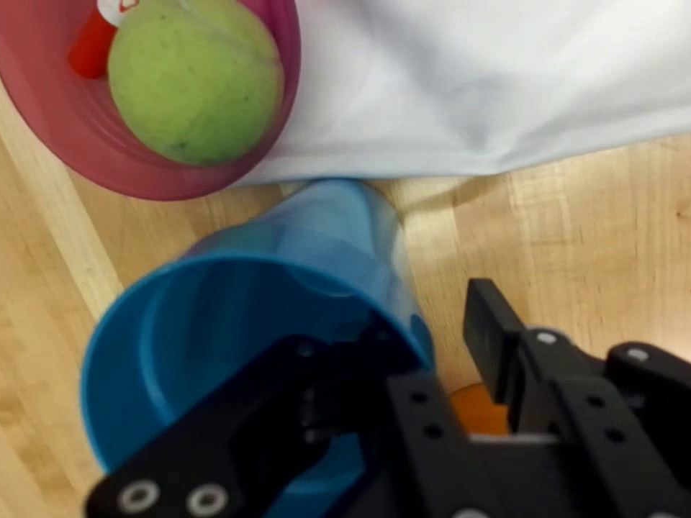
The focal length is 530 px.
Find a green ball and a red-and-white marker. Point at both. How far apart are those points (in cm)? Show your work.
Green ball: at (194, 69), depth ≈ 17.8 cm
Red-and-white marker: at (89, 52), depth ≈ 22.1 cm
Gap in the image plane ≈ 6.0 cm
Depth gap = 22.1 - 17.8 = 4.3 cm
Total distance = √(gap in the image plane² + depth gap²) = √(6.0² + 4.3²) = 7.4 cm
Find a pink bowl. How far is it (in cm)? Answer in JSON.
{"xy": [63, 103], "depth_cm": 22.0}
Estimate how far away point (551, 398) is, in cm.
10.2
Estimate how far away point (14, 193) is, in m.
0.28
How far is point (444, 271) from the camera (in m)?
0.27
